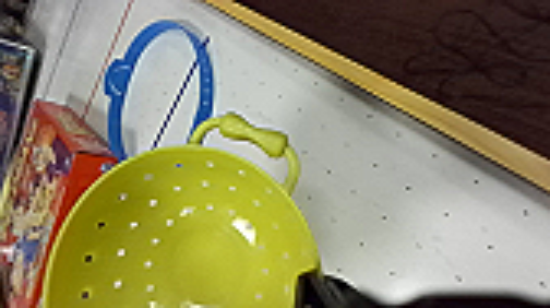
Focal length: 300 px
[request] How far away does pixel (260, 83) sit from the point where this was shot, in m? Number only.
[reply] 0.274
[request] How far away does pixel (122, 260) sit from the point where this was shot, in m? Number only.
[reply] 0.176
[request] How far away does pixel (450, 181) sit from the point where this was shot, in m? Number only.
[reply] 0.176
